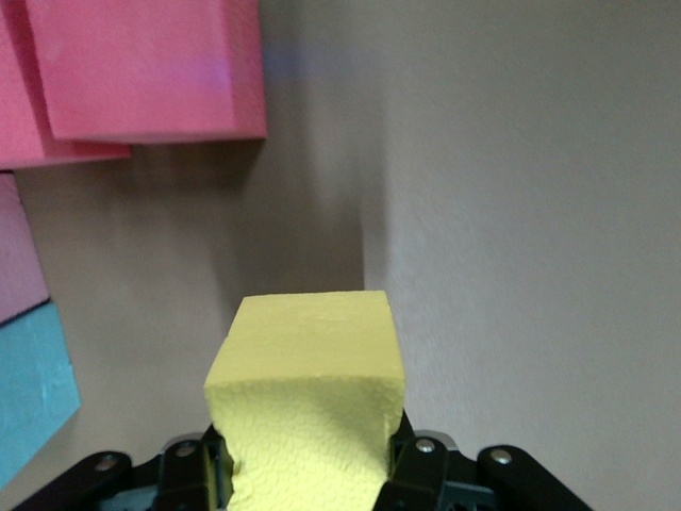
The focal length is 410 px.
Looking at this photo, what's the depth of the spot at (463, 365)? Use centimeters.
21.6

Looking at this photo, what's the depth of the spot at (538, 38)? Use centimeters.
18.0

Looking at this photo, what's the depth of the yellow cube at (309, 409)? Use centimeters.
11.5

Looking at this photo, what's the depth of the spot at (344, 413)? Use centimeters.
11.6

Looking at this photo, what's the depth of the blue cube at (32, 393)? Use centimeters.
19.2

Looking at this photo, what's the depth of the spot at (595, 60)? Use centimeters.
18.2

